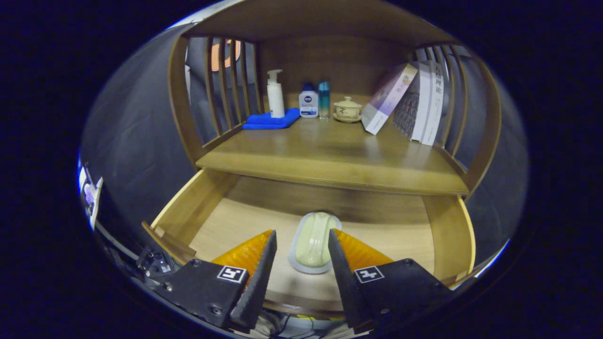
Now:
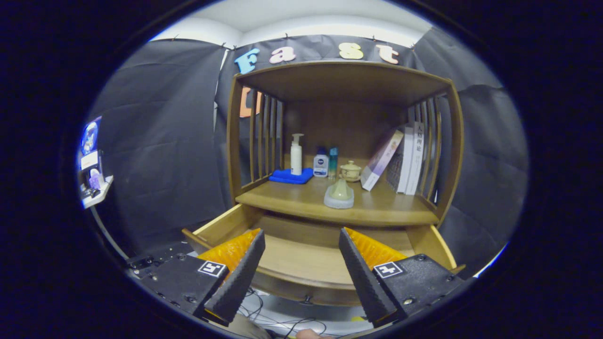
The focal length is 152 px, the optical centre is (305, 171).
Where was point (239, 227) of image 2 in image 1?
[208, 199]
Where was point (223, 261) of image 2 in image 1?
on the gripper
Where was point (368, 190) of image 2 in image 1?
[373, 134]
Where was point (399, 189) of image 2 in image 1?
[414, 136]
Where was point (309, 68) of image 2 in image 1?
out of view
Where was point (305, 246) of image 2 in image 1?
[293, 216]
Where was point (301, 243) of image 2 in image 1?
[287, 212]
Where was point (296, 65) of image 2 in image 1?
out of view
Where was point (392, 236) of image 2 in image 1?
[404, 201]
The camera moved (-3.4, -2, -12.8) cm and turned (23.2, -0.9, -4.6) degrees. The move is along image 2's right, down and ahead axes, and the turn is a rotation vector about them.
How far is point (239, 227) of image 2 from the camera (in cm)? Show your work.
Match in image 1: (208, 199)
Lens distortion: too large to triangulate
Depth ≈ 36.3 cm
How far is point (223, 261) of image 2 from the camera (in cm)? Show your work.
Match in image 1: it moves with the camera, so can't triangulate
Depth ≈ 7.6 cm
